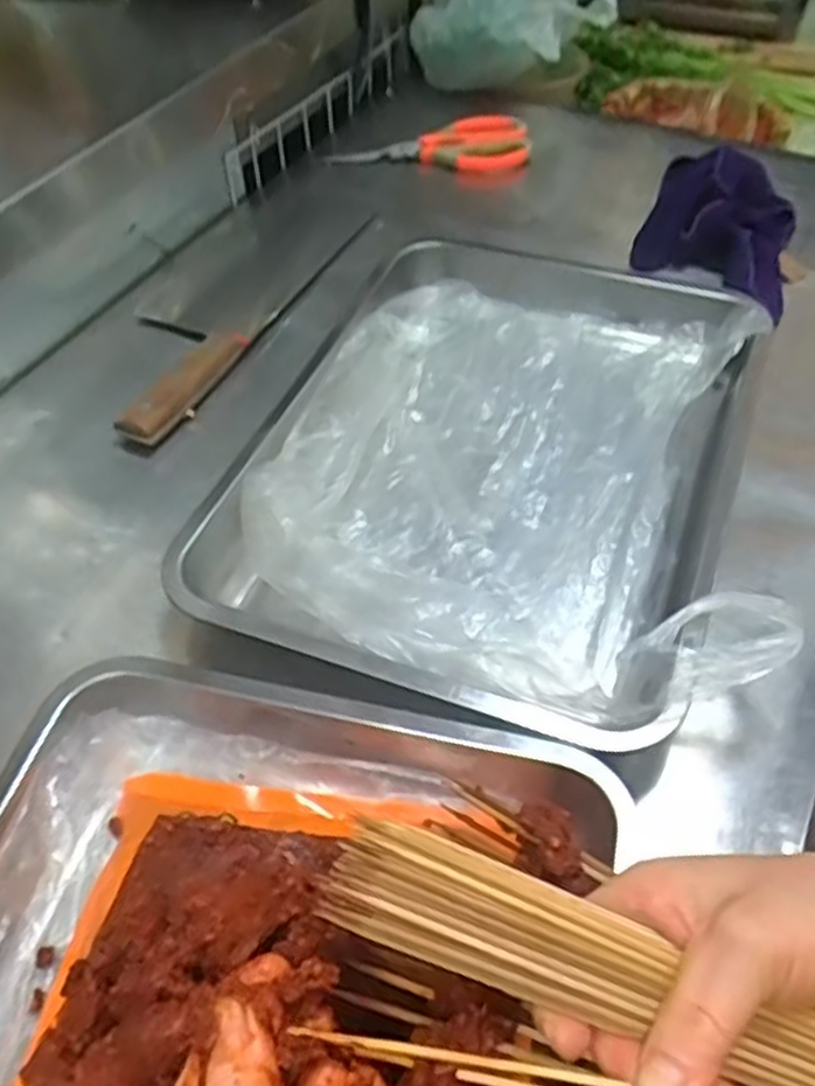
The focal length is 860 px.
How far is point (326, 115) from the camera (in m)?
0.897
